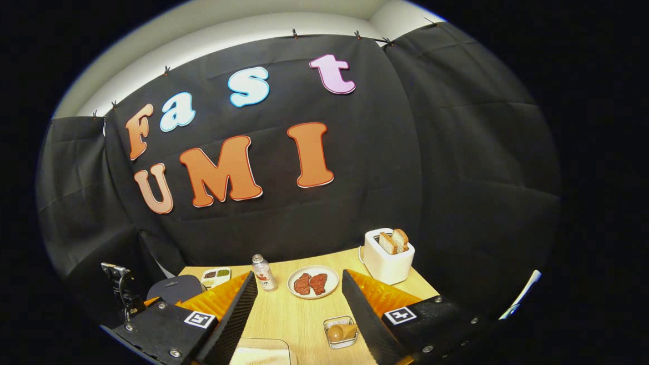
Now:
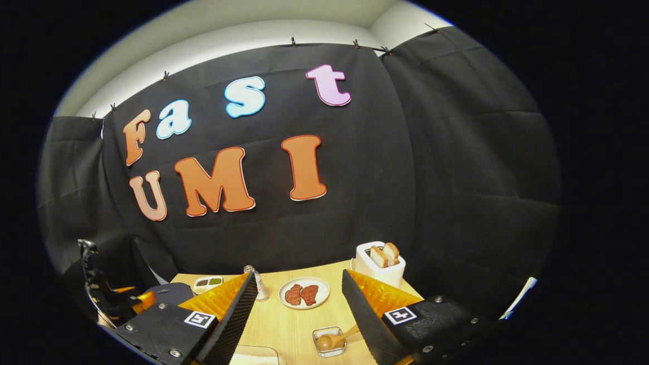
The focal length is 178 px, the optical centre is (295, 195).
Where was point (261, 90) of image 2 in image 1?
[265, 80]
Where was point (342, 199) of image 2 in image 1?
[349, 185]
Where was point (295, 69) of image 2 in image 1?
[297, 59]
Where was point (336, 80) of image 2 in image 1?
[340, 69]
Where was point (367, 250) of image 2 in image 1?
[376, 237]
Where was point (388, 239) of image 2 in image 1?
[397, 226]
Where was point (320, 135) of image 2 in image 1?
[325, 122]
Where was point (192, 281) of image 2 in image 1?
[200, 273]
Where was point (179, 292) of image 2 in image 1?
[186, 284]
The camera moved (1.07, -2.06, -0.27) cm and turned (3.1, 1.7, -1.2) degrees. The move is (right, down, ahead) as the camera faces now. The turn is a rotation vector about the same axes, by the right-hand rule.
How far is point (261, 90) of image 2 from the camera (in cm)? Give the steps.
Match in image 1: (265, 80)
Lens distortion: too large to triangulate
Estimated depth ≈ 67.0 cm
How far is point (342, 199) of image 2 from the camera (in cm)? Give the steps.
Match in image 1: (349, 185)
Lens distortion: small
Corrected for the turn = (349, 185) rotated by (-3.1, -1.7, 1.2) degrees = (343, 196)
Shift in y = 196 - 199 = -3 px, too small to triangulate
Estimated depth ≈ 79.2 cm
